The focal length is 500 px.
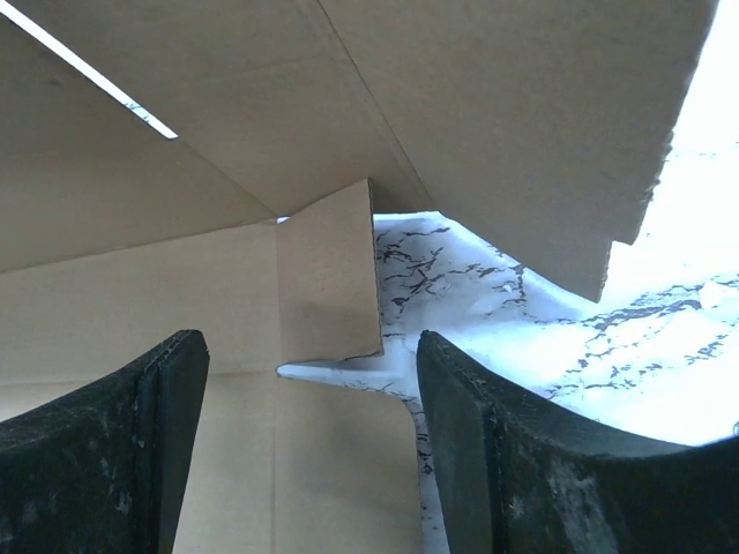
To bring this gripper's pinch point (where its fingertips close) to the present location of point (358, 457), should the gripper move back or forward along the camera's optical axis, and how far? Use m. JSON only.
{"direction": "forward", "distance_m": 0.024}

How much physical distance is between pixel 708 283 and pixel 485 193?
0.242 feet

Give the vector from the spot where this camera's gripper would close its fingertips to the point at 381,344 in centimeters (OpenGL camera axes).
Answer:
(2.2, -0.2, -1.8)

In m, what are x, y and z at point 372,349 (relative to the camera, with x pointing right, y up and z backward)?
(0.001, -0.024, -0.167)

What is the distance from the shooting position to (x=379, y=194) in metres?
0.173

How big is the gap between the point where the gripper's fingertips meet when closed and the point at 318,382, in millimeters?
41

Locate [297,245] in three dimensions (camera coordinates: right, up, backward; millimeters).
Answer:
(-28, 12, -192)

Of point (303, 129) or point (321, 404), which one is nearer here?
point (303, 129)

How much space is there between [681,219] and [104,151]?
17.6 cm

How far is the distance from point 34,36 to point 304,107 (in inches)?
2.36

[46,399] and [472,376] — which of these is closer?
[472,376]

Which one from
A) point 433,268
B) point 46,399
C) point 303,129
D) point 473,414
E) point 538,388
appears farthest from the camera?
point 46,399

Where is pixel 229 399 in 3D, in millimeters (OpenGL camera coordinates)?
(-56, -49, -194)

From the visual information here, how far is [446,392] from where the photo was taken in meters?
0.113

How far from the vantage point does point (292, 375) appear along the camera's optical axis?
0.616 feet

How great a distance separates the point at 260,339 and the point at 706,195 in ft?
0.516

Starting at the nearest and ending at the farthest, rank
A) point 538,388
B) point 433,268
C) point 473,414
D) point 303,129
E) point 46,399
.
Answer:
point 473,414, point 303,129, point 538,388, point 433,268, point 46,399

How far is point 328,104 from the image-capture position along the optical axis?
0.397 feet

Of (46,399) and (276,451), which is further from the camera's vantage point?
(46,399)

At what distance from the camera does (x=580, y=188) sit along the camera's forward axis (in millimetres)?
107

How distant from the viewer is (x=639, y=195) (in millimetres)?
98

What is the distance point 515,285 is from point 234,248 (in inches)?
4.49

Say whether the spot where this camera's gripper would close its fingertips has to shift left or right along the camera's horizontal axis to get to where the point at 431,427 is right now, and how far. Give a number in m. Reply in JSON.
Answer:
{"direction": "right", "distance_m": 0.033}

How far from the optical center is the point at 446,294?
0.580 feet

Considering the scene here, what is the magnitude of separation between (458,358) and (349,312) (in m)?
0.061

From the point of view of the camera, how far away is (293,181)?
166 mm

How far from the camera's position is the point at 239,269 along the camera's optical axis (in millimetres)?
207
